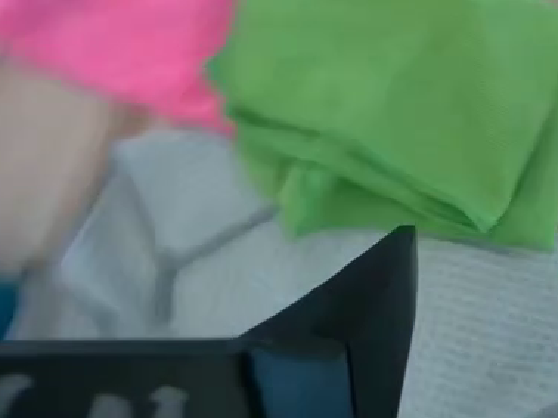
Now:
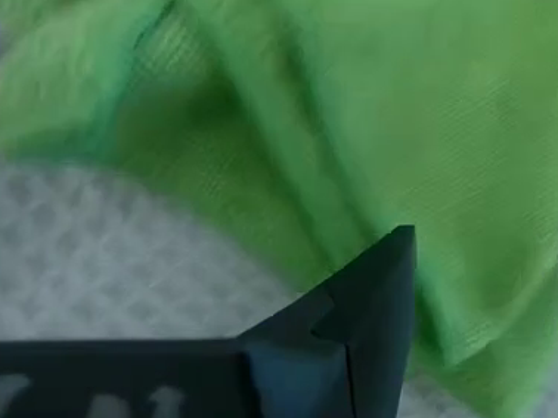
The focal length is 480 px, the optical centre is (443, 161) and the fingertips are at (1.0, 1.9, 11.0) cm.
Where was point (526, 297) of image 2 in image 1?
[513, 179]
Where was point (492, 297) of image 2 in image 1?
[495, 190]
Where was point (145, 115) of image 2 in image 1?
[324, 203]
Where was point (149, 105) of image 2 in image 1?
[320, 200]
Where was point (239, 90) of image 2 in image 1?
[349, 178]
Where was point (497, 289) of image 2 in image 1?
[497, 184]
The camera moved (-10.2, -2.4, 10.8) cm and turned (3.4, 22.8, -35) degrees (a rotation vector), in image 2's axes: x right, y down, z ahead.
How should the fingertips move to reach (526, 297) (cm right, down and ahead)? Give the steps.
Match in image 1: (513, 179)
Lens distortion: small
Without the rotation = (513, 179) rotated by (-3.4, -22.8, 35) degrees = (298, 187)
Parallax in x = 298 - 526 = -228 px
Pixels from centre = 298 - 443 = -145 px
Depth = (focal length * move right - pixels from centre * move ahead) / parallax = (480 * (-10.2) - (-145) * 10.8) / (-228) = (-4896 - (-1566)) / (-228) = -3330 / (-228) = 14.6 cm
Right of the camera = (x - centre x) * depth / focal length = (526 - 443) * 14.6 / 480 = 2.5 cm
Down from the camera = (y - centre y) * depth / focal length = (297 - 161) * 14.6 / 480 = 4.1 cm
From the fingertips = (right, down, depth) - fingertips = (2.5, 4.1, 14.6) - (1.0, 1.9, 11.0) = (1.5, 2.2, 3.6) cm
Is that point where the fingertips would close? no
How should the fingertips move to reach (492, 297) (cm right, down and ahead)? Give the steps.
Match in image 1: (495, 190)
Lens distortion: small
Without the rotation = (495, 190) rotated by (-3.4, -22.8, 35) degrees = (275, 186)
Parallax in x = 275 - 492 = -217 px
Pixels from centre = 275 - 443 = -168 px
Depth = (focal length * move right - pixels from centre * move ahead) / parallax = (480 * (-10.2) - (-168) * 10.8) / (-217) = (-4896 - (-1814.4)) / (-217) = -3081.6 / (-217) = 14.2 cm
Right of the camera = (x - centre x) * depth / focal length = (492 - 443) * 14.2 / 480 = 1.4 cm
Down from the camera = (y - centre y) * depth / focal length = (297 - 161) * 14.2 / 480 = 4.0 cm
From the fingertips = (right, down, depth) - fingertips = (1.4, 4.0, 14.2) - (1.0, 1.9, 11.0) = (0.4, 2.1, 3.2) cm
Is that point where the fingertips would close? no
